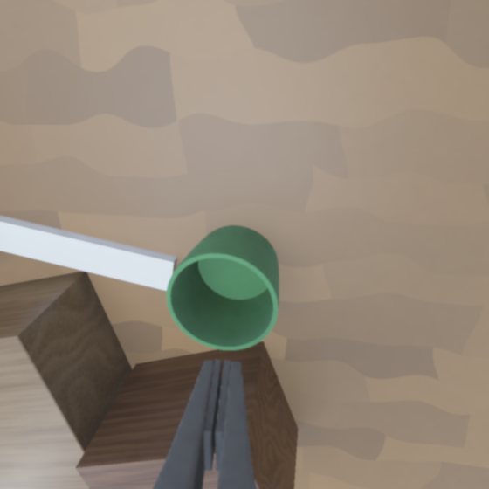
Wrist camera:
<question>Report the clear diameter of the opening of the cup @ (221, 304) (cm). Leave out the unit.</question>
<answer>4.6</answer>
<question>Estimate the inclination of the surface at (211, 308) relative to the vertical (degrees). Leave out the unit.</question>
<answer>6</answer>
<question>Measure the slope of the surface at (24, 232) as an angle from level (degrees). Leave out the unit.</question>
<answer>1</answer>
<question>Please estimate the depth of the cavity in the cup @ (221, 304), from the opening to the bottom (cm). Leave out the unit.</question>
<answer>3.5</answer>
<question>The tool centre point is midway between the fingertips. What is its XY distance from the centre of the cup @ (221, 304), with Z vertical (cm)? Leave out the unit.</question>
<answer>1.1</answer>
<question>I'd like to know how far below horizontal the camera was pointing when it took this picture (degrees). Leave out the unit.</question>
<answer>63</answer>
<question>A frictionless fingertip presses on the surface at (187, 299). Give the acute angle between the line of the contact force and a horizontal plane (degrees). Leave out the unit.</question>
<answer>5</answer>
